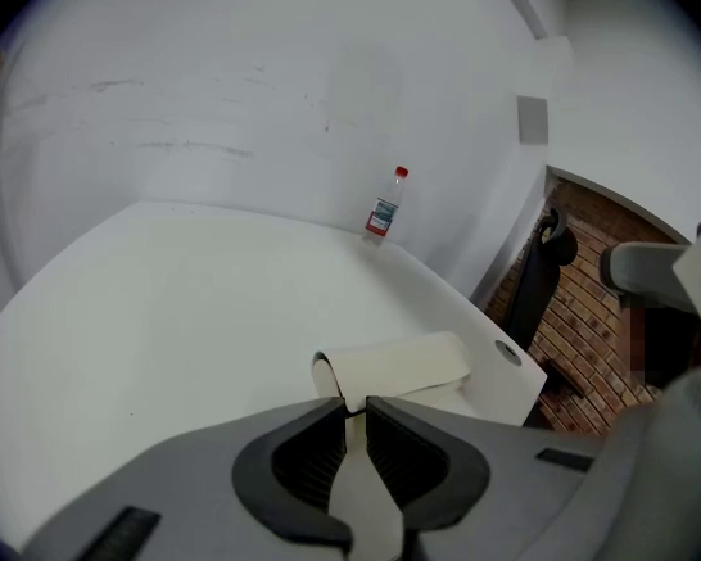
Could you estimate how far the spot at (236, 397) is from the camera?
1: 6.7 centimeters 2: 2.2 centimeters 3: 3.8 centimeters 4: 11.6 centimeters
4
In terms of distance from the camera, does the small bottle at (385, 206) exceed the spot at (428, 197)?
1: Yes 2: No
2
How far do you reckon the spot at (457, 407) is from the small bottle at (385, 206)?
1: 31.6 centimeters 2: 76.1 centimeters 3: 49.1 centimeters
3
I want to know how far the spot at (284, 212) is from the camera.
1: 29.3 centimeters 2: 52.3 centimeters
2
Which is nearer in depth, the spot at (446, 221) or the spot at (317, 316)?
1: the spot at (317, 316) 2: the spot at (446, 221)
1
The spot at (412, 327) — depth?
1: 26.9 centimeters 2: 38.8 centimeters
1
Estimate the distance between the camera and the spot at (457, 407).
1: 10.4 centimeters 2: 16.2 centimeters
2
